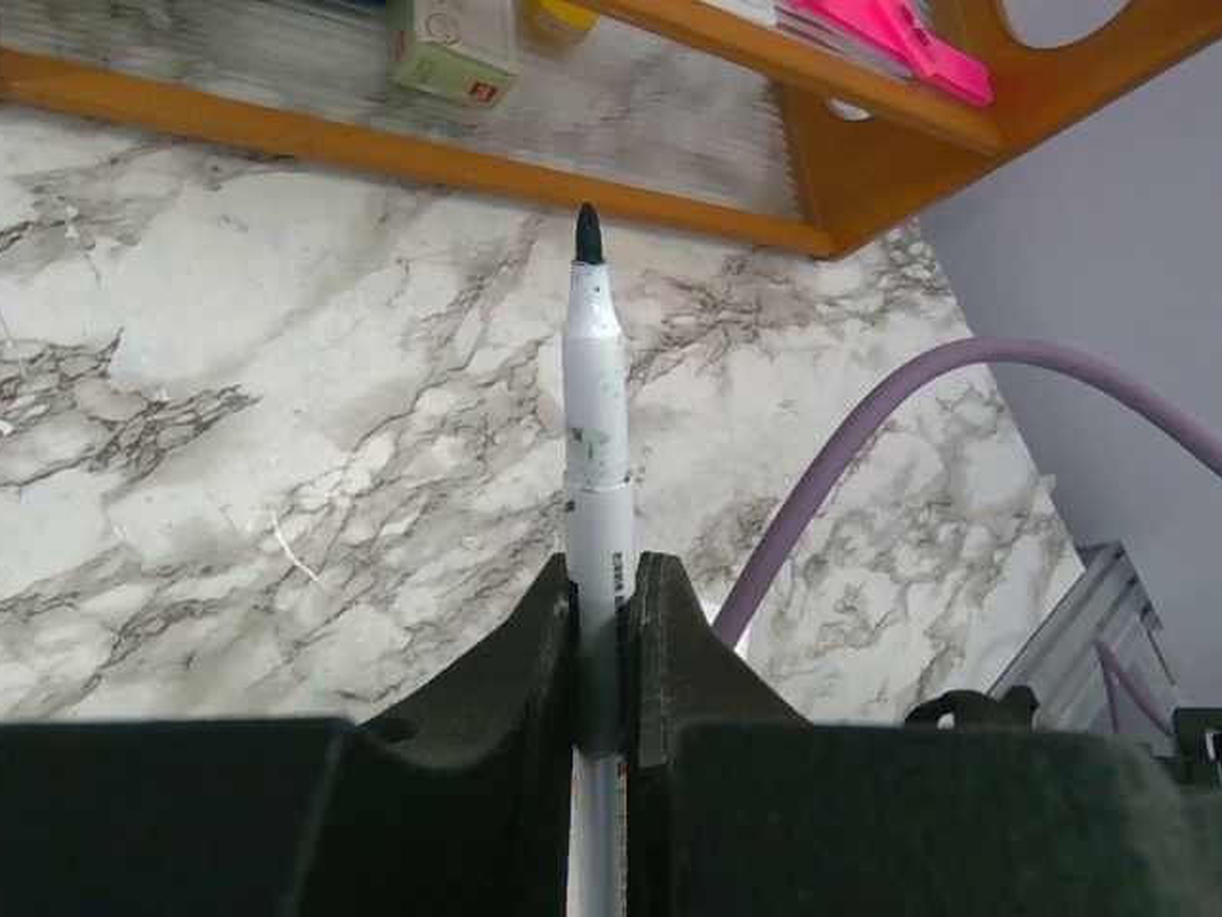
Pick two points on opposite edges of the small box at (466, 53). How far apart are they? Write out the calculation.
Real span ≈ 5.9 cm
Endpoints: (396, 53), (514, 53)
Apparent span = 514 - 396 = 118 px
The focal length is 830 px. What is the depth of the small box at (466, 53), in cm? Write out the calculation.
Depth = focal length · real span / apparent span = 830 · 5.9 / 118 = 41.5 cm
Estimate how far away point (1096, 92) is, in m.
0.430
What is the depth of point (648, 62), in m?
0.553
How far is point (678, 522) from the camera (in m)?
0.478
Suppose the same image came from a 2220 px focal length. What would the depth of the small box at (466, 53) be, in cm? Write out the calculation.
Depth = focal length · real span / apparent span = 2220 · 5.9 / 118 = 111.0 cm
